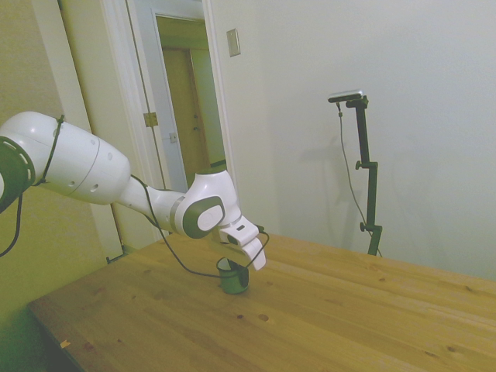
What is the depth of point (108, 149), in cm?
50.4
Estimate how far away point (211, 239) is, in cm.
83.8
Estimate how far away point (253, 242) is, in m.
0.724
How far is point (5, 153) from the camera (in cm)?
36.3
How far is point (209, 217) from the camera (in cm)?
65.9
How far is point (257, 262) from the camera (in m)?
0.722
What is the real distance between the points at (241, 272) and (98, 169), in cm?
46.7
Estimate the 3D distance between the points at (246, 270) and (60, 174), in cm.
52.0
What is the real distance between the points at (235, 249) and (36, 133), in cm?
48.9
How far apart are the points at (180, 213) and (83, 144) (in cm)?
24.0
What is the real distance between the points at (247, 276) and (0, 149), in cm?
62.2
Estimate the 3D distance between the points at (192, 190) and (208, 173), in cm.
5.3
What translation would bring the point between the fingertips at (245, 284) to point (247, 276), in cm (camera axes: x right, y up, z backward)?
0.6, 2.6, 1.6
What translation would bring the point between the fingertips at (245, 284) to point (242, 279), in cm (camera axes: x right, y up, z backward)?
-0.8, 2.0, 2.5
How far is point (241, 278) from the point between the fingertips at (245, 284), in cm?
3.3
